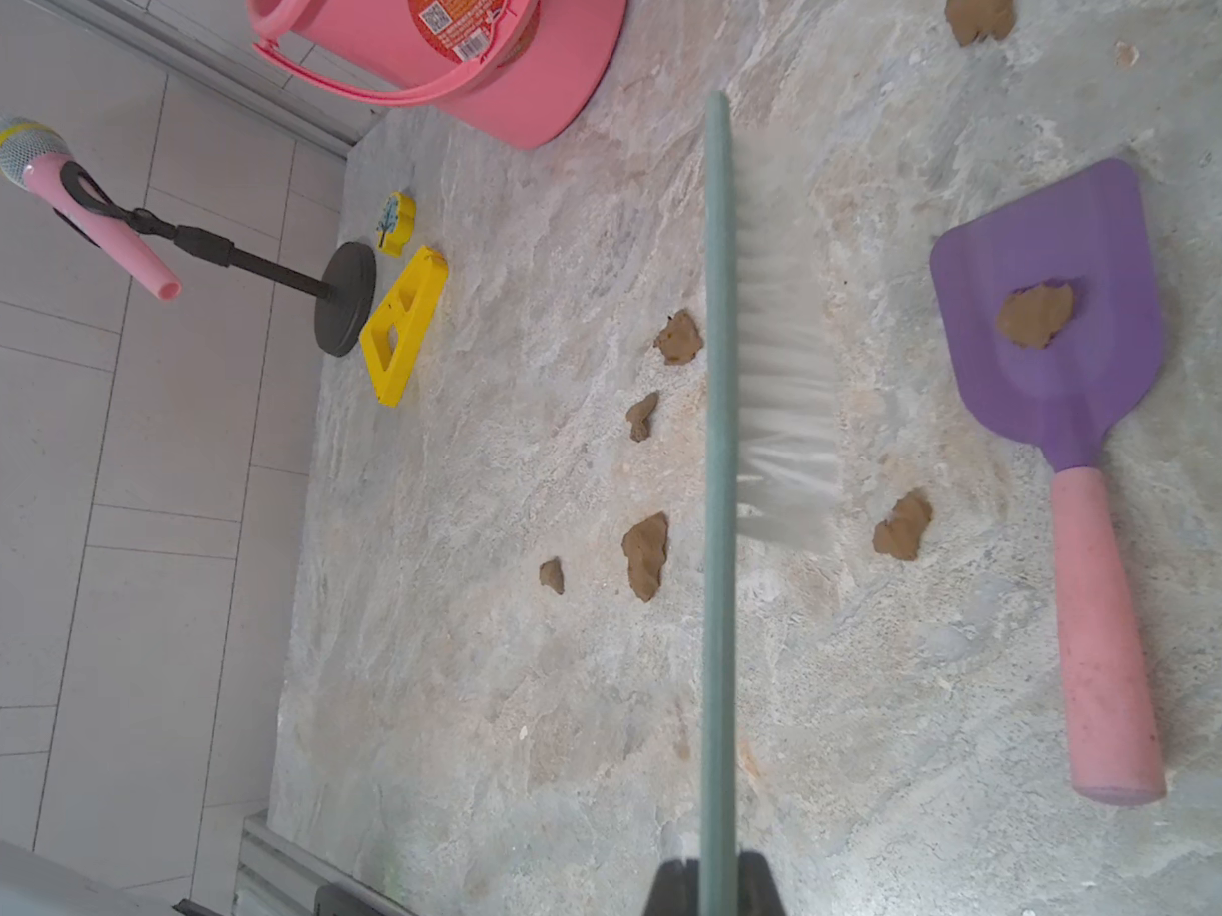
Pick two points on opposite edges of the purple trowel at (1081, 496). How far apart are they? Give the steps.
Physical size ≈ 20.4 cm
Endpoints: (1029, 195), (1135, 804)
Apparent size = √((1135 - 1029)² + (804 - 195)²) = 618 px
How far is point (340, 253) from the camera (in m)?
0.731
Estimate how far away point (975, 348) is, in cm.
26.7
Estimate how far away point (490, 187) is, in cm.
57.2
